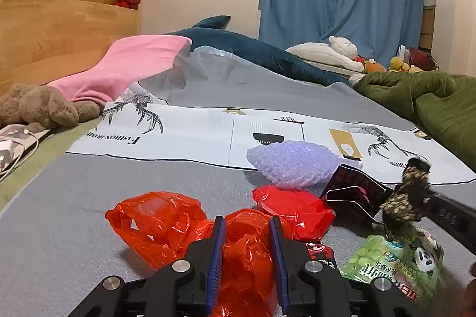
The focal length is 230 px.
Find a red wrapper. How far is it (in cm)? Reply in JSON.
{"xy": [293, 206], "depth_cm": 21.5}
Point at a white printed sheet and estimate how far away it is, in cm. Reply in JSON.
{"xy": [192, 134], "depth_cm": 39.7}
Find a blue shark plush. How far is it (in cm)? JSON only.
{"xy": [248, 48], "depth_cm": 98.7}
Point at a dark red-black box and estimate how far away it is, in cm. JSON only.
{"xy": [355, 191], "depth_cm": 22.5}
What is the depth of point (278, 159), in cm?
26.5
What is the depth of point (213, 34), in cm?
95.3
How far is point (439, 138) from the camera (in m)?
0.57
